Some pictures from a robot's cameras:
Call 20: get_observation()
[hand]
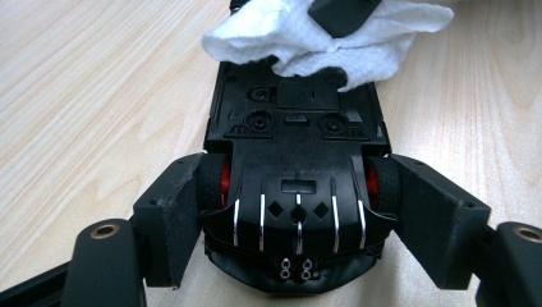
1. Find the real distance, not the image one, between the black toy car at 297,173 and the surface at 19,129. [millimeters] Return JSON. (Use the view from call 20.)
{"answer_mm": 184}
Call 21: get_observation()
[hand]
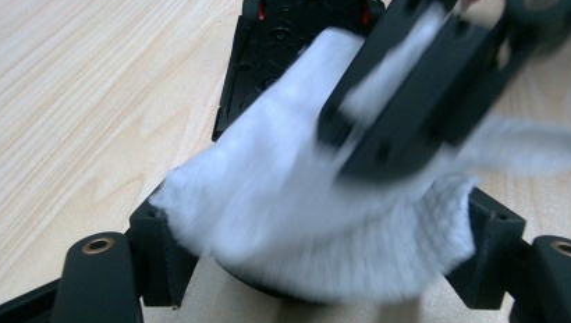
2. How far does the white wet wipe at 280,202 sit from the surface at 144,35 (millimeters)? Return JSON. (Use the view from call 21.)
{"answer_mm": 180}
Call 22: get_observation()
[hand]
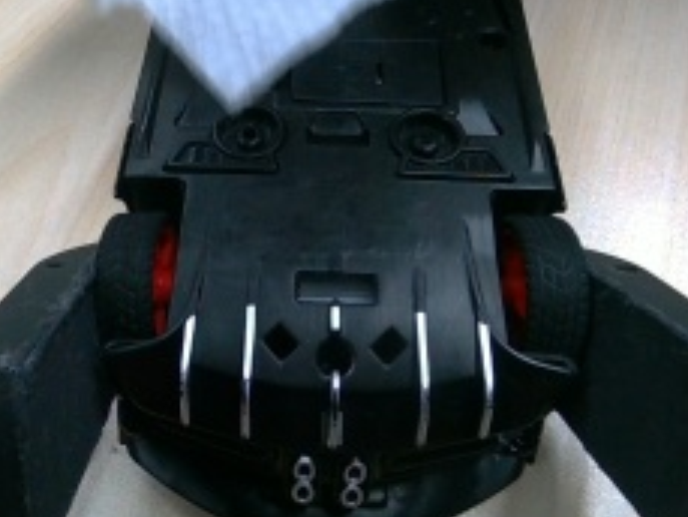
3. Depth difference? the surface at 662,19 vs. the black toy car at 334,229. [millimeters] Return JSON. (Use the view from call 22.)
{"answer_mm": 76}
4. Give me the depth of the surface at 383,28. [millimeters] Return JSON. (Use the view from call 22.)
{"answer_mm": 102}
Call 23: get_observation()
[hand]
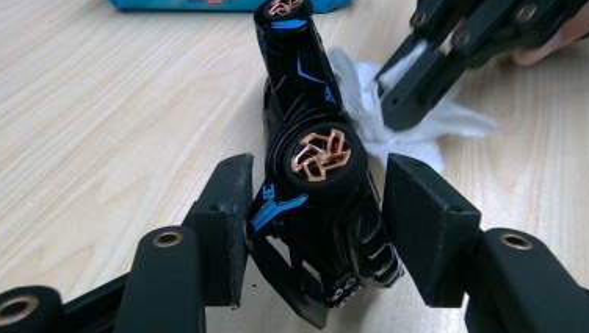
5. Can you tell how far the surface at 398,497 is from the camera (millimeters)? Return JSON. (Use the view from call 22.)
{"answer_mm": 85}
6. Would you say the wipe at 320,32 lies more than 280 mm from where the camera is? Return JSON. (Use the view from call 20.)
{"answer": false}
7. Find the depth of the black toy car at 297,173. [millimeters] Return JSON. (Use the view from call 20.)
{"answer_mm": 81}
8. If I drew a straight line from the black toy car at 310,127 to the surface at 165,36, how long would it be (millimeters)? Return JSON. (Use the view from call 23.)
{"answer_mm": 216}
